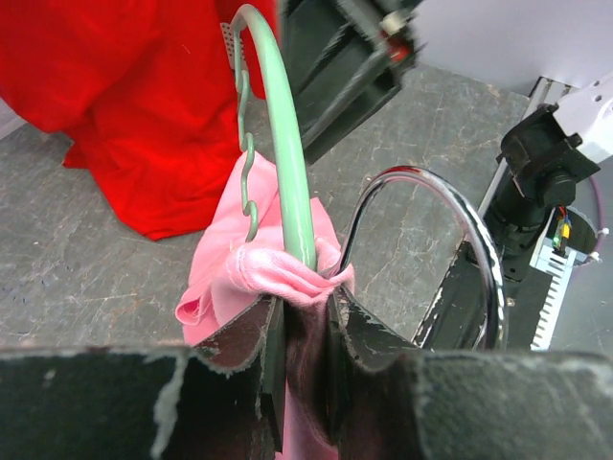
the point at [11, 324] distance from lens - 43 cm
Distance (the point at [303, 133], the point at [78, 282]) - 40 cm
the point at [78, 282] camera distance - 46 cm
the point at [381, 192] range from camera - 53 cm
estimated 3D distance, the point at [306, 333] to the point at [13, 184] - 63 cm
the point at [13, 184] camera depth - 55 cm
